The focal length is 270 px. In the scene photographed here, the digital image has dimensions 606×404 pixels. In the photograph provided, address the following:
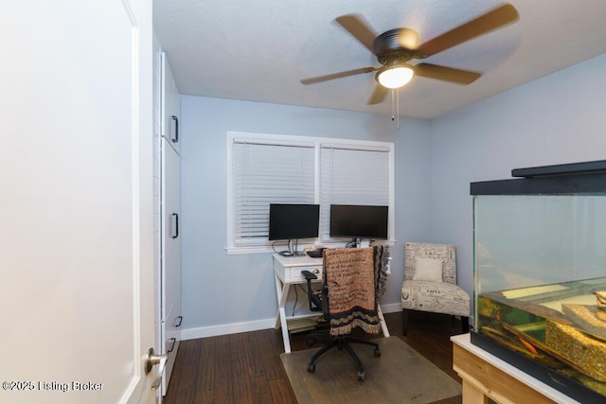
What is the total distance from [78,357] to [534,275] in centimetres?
132

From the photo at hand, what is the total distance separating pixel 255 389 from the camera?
77.8 inches

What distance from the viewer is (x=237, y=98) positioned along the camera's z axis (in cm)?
280

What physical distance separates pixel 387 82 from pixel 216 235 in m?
2.12

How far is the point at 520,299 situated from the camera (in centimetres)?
95

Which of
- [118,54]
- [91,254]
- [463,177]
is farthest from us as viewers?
[463,177]

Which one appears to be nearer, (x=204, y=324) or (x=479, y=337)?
(x=479, y=337)

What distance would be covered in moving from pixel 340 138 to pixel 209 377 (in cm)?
269

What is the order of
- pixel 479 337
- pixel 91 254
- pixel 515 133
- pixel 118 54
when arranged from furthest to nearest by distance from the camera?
pixel 515 133 > pixel 479 337 > pixel 118 54 > pixel 91 254

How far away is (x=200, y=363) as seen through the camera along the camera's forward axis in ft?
7.51

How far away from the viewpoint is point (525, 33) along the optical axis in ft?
5.65

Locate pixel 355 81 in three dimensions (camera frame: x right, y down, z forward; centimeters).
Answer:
(48, -110, 242)

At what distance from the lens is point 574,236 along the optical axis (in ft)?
2.85

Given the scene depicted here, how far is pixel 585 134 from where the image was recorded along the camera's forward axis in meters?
2.08

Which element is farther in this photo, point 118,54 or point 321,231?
point 321,231

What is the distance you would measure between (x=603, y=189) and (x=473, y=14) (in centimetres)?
140

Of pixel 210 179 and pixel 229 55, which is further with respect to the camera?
pixel 210 179

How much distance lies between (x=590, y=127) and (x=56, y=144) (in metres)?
3.11

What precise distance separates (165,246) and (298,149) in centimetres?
174

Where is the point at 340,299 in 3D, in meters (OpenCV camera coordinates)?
(0.30, 0.78, 2.12)

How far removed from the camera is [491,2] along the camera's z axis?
1.47 metres

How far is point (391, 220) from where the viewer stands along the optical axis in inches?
134

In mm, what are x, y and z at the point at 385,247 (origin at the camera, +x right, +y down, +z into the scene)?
(706, 387, 2266)
